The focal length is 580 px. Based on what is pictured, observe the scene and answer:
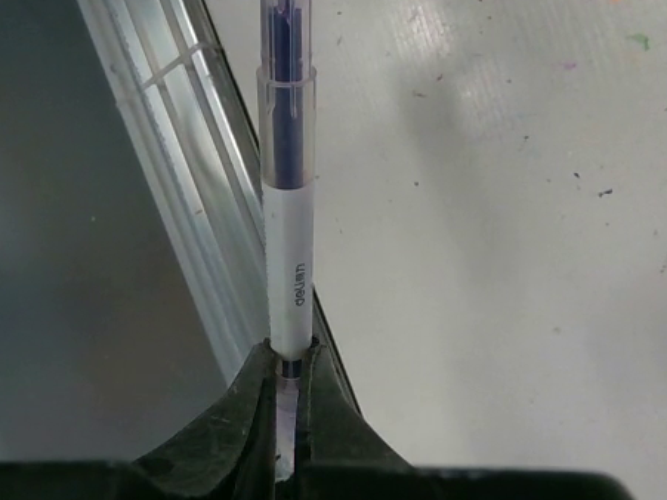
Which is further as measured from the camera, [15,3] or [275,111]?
[15,3]

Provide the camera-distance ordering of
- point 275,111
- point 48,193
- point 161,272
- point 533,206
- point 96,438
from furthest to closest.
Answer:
point 96,438
point 48,193
point 161,272
point 533,206
point 275,111

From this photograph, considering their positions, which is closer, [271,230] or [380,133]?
[271,230]

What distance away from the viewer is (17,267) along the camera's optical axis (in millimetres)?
540

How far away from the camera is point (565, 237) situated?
30.2 centimetres

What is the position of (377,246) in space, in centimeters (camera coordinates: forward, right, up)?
(35.4, 2.6, 0.2)

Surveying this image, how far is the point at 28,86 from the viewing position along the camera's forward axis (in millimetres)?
479

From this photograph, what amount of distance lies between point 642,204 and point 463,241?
89mm

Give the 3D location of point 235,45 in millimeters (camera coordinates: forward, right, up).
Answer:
(376, -63, 130)

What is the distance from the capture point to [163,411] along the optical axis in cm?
47.9

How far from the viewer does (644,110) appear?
27.6cm

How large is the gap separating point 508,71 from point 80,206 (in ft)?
1.145

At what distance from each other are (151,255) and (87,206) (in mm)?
77

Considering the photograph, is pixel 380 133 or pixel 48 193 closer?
pixel 380 133

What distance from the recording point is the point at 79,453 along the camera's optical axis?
554 millimetres

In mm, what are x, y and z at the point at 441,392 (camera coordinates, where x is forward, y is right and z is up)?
(353, 66, -87)

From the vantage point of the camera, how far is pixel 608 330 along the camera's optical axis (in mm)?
300

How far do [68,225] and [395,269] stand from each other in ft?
0.979

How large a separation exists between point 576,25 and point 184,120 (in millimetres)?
250

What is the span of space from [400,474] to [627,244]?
0.291 m

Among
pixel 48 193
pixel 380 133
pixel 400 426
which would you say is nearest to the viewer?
pixel 380 133

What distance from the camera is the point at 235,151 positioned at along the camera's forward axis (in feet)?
1.277

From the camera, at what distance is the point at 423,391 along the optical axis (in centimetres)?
35.8
